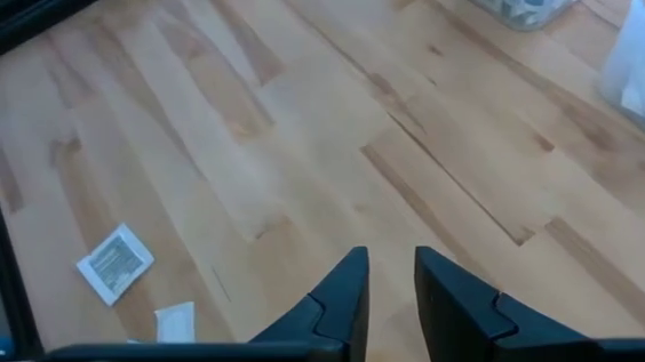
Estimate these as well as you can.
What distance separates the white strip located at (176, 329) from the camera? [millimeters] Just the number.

300

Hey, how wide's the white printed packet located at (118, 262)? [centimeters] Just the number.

5.5

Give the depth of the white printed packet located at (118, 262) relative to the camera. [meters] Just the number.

0.329

